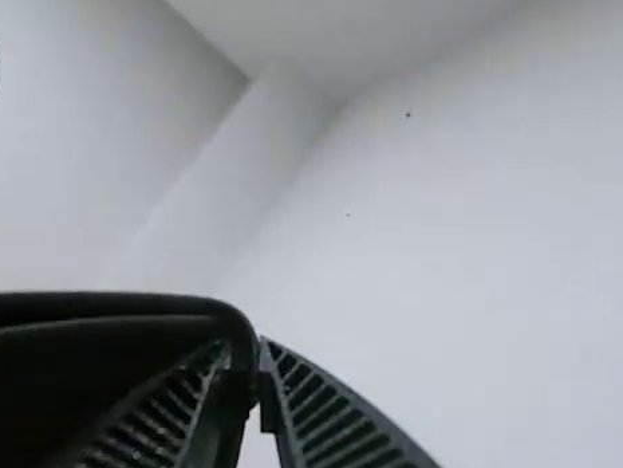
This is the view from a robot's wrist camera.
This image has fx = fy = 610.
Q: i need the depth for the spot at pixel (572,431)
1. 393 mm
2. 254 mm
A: 1
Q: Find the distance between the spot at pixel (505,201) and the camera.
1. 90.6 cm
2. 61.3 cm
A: 2
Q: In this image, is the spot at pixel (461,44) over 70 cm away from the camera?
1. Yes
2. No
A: 1
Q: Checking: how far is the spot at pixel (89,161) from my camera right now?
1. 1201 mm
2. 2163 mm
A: 1
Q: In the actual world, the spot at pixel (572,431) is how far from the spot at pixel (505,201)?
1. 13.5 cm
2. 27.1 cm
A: 2
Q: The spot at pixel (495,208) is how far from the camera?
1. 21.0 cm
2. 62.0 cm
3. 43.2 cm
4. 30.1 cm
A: 2
